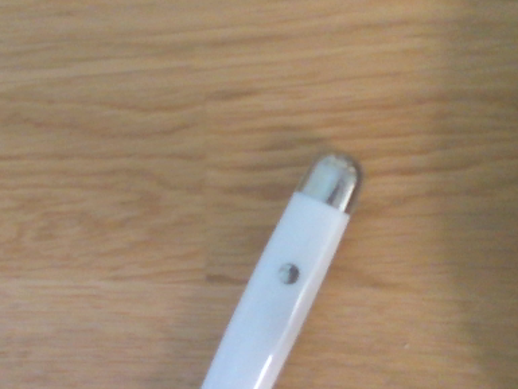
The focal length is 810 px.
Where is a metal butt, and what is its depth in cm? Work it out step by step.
Location: (334, 181)
Edges: (311, 168), (359, 189)
Size in pixels = sqrt((359 - 311)**2 + (189 - 168)**2) = 52 px
Actual size ~ 1.2 cm
Distance = focal length * actual size / size in pixels = 810 * 1.2 / 52 = 18.7 cm
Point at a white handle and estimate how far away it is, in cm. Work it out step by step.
Location: (264, 333)
Edges: (228, 324), (288, 353)
Size in pixels = sqrt((288 - 228)**2 + (353 - 324)**2) = 67 px
Actual size ~ 1.5 cm
Distance = focal length * actual size / size in pixels = 810 * 1.5 / 67 = 18.1 cm
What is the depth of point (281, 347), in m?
0.191
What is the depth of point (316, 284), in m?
0.192
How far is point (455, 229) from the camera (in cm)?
19.9
